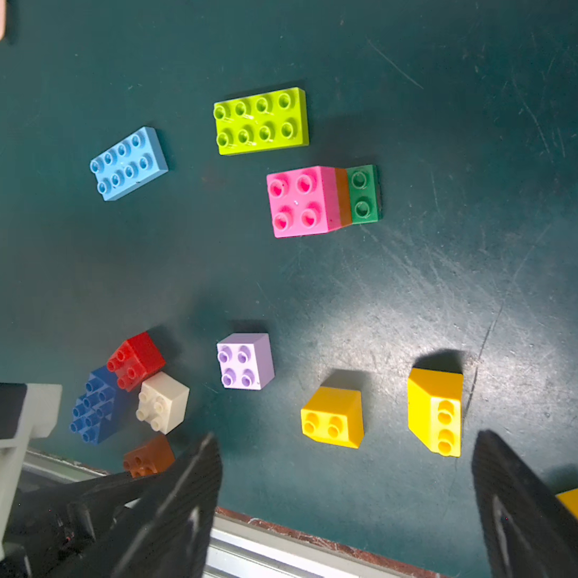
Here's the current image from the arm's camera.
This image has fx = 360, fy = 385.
In this photo, which way should my eyes move to go from the yellow brick located at (331, 413) to the lilac brick located at (243, 350), left or right?
left

Looking from the camera, where would a wedge on the lilac brick located at (243, 350) stop it from drifting sideways into the yellow brick located at (331, 413), left or right?
right

